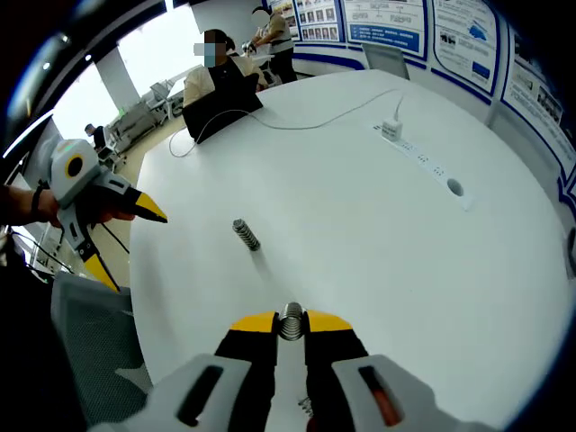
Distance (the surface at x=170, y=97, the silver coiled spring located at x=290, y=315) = 213.3 centimetres.
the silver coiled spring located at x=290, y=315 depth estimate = 10.9 centimetres.
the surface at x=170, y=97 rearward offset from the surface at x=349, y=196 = 102.4 centimetres.
